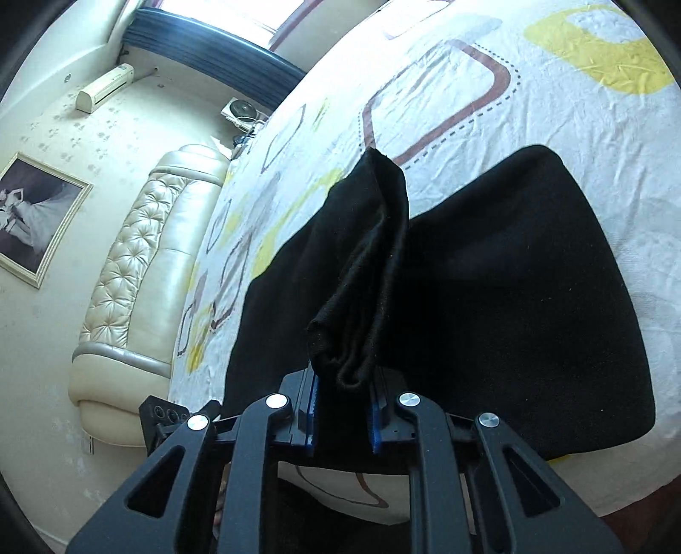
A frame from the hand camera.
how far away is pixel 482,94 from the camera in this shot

17.7 cm

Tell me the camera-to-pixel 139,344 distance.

87.7 cm

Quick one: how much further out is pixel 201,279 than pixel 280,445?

90.5 cm

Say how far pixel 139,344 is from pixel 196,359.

52.9 cm

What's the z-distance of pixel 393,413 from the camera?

7.7 cm

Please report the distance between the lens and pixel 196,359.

65.4 cm

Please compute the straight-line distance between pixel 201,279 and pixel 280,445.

107.4 cm

